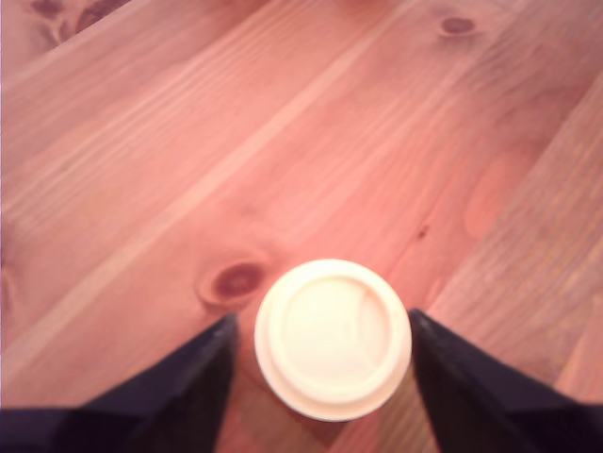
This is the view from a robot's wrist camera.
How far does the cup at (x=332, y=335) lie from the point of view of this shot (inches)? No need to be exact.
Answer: 4 in
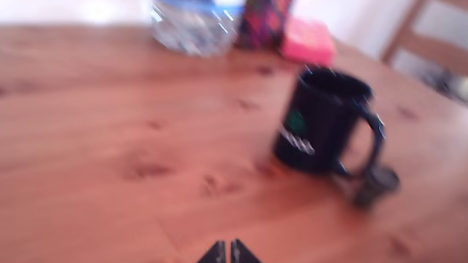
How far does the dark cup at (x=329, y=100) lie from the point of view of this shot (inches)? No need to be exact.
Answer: 16 in
